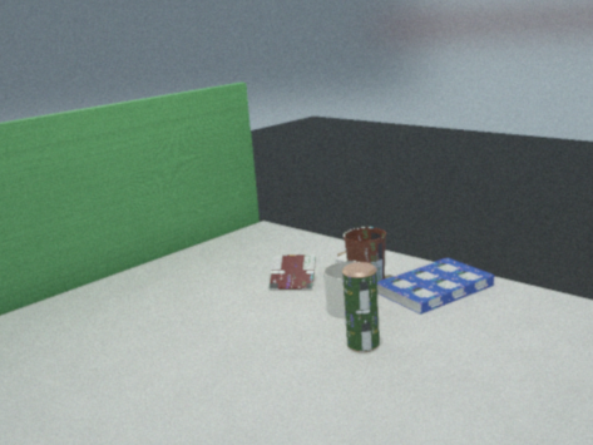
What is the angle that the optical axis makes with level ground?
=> approximately 18°
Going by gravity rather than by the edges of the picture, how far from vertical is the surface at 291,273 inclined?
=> approximately 51°
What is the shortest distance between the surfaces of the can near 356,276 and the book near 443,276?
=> approximately 12 cm
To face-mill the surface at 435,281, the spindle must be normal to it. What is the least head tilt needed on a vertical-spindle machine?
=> approximately 0°
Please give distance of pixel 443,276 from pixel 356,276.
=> approximately 31 cm
